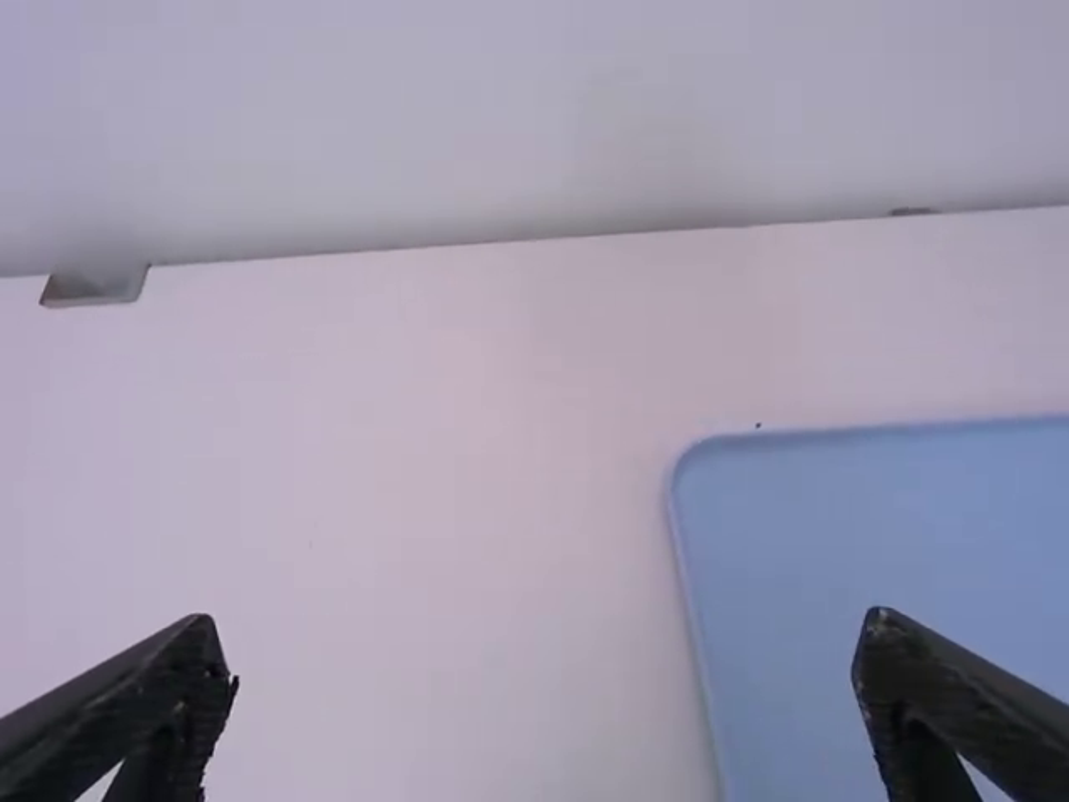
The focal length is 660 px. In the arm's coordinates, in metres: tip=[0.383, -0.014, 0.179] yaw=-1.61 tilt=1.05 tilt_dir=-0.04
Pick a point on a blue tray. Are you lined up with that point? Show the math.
Blue tray: at (932, 522)
Spot straight below the gripper: (546, 781)
Error right in the picture ≈ 0.201 m
Error up in the picture ≈ 0.113 m
Picture right, in the arm's axes = (cos(yaw), sin(yaw)) = (cos(-1.61), sin(-1.61)) = (-0.039, -0.999)
Picture up, in the arm's axes = (-sin(yaw), cos(yaw)) = (0.999, -0.039)
Move = error right * picture right + error up * picture up = 0.201 * (-0.039, -0.999) + 0.113 * (0.999, -0.039) = (0.105, -0.205) m
Target = tip + move = (0.383, -0.014) + (0.105, -0.205) = (0.488, -0.219) m
Length of the move = sqrt(0.105^2 + (-0.205)^2) = 0.230 m
Lined up (within 0.02 m)? 0.230 >= 0.02, so no
